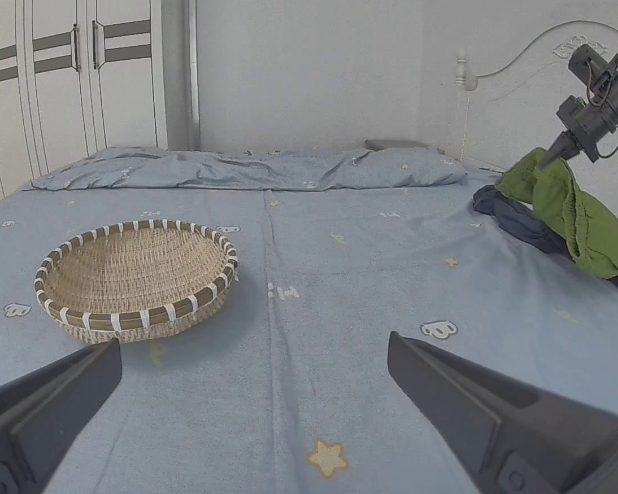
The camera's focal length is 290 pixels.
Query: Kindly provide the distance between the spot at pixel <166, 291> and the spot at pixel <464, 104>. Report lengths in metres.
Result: 1.627 m.
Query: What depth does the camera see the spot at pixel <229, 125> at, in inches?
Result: 67.9 in.
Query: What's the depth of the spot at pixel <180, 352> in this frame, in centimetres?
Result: 31.9 cm.
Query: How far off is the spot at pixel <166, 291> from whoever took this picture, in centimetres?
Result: 41.3 cm.
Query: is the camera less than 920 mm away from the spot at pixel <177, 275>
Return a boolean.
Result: True
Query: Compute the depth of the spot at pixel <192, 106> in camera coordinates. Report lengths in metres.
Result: 1.598 m.
